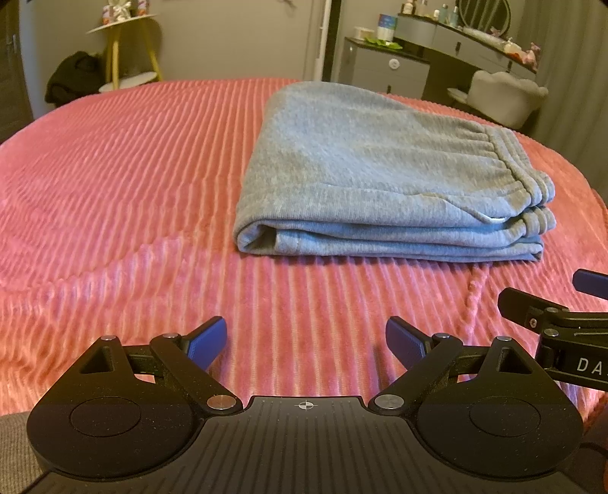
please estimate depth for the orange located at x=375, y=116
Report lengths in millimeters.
I don't see any orange in this image.
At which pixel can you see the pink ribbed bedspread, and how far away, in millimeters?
x=114, y=182, 259 millimeters
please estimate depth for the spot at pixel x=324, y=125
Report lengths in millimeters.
288 millimeters or so.
